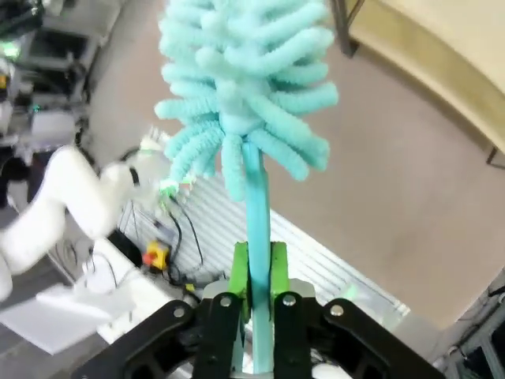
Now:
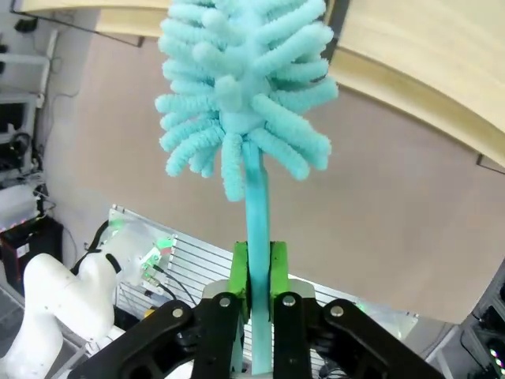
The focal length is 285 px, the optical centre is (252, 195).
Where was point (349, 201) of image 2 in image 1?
[360, 165]
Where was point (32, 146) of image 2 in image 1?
[86, 79]
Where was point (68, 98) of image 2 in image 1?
[129, 42]
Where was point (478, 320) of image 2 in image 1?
[463, 357]
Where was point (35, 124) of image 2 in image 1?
[94, 60]
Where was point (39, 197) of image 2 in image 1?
[79, 130]
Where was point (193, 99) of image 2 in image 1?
moved
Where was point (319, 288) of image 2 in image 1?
[316, 255]
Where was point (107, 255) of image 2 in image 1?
[131, 169]
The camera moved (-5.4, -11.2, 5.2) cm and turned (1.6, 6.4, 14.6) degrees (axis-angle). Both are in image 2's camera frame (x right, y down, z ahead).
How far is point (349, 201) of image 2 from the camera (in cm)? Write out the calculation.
Same point in image 1: (360, 165)
Lens distortion: too large to triangulate
Depth by eye: about 57.0 cm
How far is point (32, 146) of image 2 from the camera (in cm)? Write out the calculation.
Same point in image 1: (86, 79)
Lens distortion: too large to triangulate
Depth by eye: about 176.3 cm
